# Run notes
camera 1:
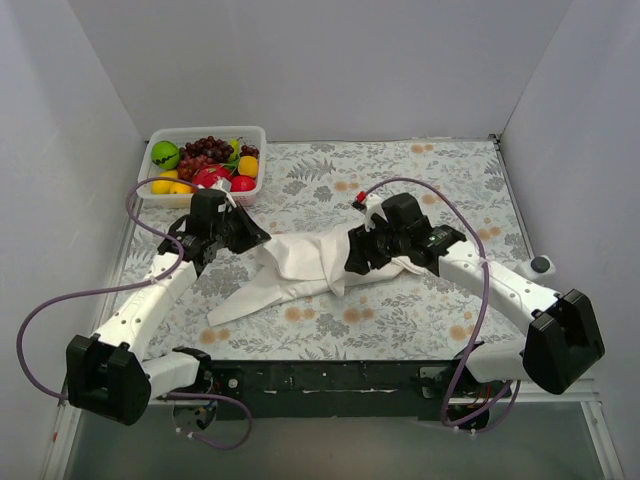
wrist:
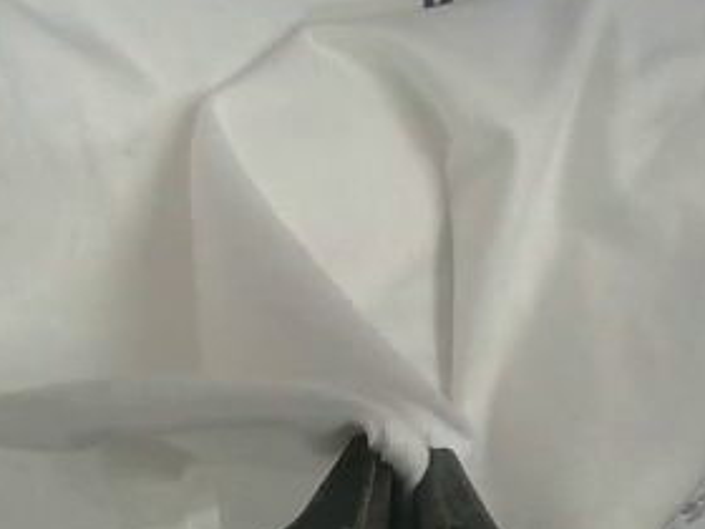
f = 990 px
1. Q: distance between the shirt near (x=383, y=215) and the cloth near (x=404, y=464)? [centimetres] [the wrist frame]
16.8 centimeters
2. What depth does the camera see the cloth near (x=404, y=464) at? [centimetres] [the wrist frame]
14.0 centimeters
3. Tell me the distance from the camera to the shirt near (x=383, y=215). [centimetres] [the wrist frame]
30.2 centimeters
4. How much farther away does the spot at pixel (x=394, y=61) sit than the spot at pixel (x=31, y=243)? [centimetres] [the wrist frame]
4.2 centimeters
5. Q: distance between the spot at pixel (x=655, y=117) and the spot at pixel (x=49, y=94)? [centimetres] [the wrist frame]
19.1 centimeters
